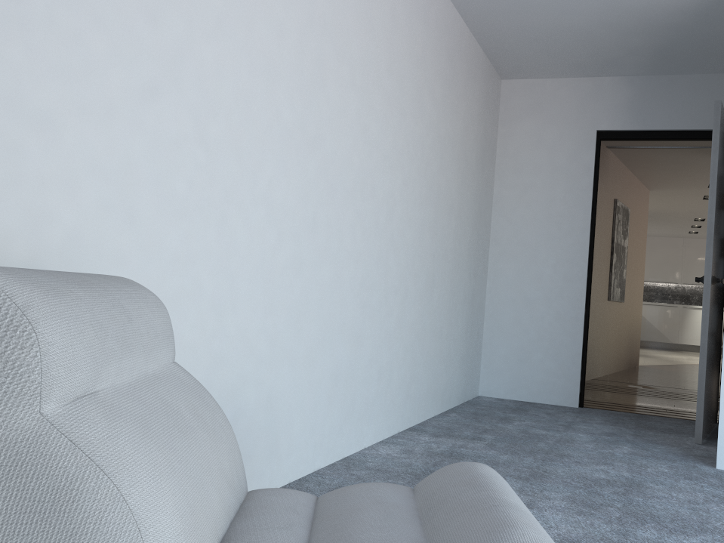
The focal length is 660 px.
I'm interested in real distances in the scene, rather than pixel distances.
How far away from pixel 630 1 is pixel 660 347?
11.8 m

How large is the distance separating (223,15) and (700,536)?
2250 millimetres

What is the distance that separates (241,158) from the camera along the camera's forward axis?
7.03ft

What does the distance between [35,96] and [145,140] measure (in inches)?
12.5

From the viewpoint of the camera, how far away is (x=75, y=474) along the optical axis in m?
0.84

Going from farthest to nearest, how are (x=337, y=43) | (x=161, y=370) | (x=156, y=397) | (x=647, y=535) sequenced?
(x=337, y=43), (x=647, y=535), (x=161, y=370), (x=156, y=397)

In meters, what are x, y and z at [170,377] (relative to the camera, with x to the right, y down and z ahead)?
(-0.34, 0.19, 1.23)

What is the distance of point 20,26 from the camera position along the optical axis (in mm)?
1441

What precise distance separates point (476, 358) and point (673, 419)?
4.82ft

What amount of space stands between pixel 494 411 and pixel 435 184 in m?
1.62

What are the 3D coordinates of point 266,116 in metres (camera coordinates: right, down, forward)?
(-0.31, -0.51, 2.25)

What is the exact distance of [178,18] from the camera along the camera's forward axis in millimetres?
1850

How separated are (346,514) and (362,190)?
1.96 metres

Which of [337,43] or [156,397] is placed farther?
[337,43]

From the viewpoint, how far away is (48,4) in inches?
58.9

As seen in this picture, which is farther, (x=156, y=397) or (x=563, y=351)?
(x=563, y=351)

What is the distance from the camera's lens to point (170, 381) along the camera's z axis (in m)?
1.21

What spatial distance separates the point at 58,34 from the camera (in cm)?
152

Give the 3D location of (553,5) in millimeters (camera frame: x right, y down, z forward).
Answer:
(1122, -1566, 3802)

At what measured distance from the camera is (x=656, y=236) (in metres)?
14.2

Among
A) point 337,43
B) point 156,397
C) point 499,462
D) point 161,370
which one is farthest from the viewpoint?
point 499,462

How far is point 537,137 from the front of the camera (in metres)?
5.03

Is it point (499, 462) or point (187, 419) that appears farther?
point (499, 462)
